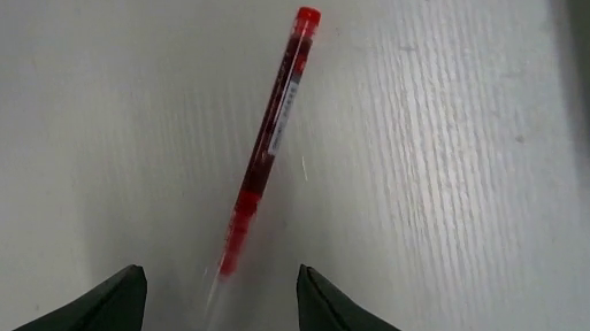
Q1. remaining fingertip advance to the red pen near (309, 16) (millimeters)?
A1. The red pen near (309, 16) is 94 millimeters ahead.

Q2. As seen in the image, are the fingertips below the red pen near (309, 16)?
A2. Yes.

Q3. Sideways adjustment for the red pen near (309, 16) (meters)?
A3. 0.033 meters right, approximately.

